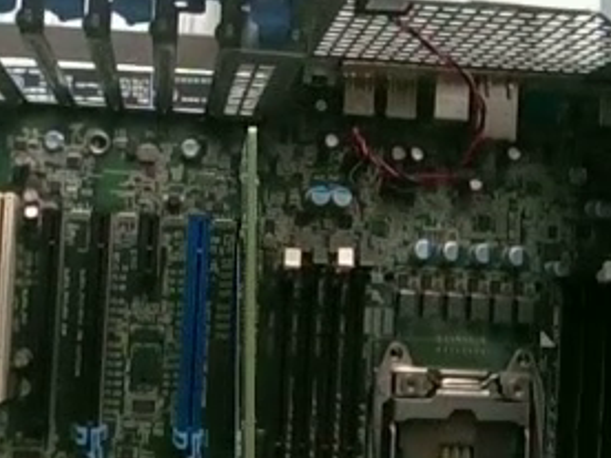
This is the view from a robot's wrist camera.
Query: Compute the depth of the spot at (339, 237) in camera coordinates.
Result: approximately 378 mm
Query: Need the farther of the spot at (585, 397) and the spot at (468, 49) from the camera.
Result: the spot at (585, 397)
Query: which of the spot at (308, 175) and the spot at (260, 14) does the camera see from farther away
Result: the spot at (308, 175)
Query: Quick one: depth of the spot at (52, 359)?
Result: approximately 352 mm
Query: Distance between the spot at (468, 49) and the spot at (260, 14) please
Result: approximately 105 mm
